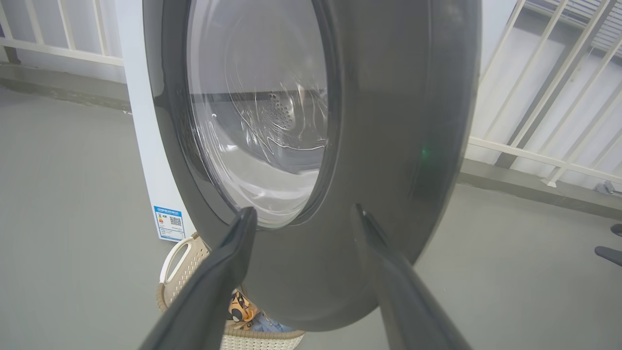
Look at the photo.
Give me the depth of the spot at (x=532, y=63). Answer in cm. 105.7
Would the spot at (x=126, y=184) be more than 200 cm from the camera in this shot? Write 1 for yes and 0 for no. 0
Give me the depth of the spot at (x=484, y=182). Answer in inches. 51.6
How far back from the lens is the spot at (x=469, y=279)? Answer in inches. 28.9
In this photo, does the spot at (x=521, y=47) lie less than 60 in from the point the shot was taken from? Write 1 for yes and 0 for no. 1
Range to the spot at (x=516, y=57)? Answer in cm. 105.7
